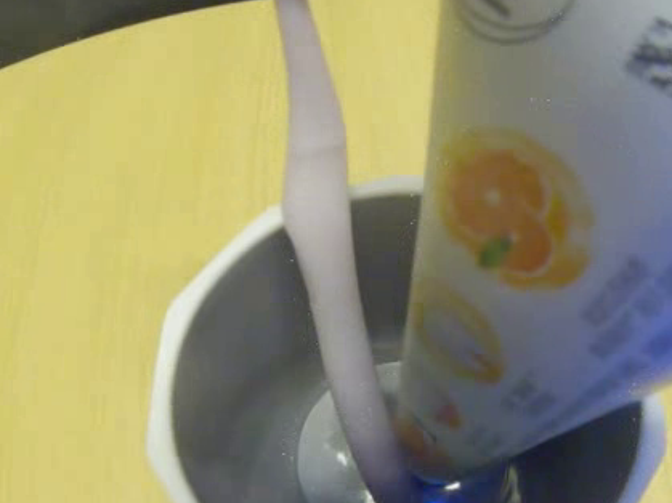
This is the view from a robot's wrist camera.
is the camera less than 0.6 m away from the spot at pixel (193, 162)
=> yes
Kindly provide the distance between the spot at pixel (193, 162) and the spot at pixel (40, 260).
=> approximately 0.099 m
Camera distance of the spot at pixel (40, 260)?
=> approximately 0.241 m
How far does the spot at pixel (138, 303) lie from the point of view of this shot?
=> approximately 0.215 m
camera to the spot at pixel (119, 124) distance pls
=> approximately 0.301 m
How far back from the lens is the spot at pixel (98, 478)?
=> approximately 0.168 m
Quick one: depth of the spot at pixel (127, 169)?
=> approximately 0.272 m
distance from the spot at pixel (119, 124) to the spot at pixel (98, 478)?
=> approximately 0.237 m
